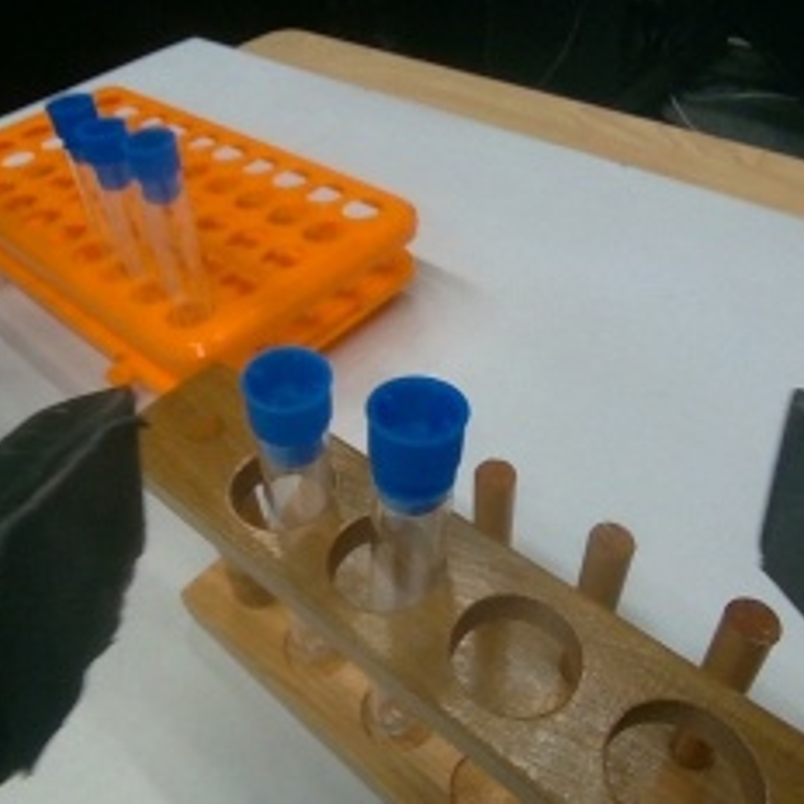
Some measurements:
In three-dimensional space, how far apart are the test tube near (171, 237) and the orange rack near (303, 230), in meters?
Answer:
Approx. 0.073 meters
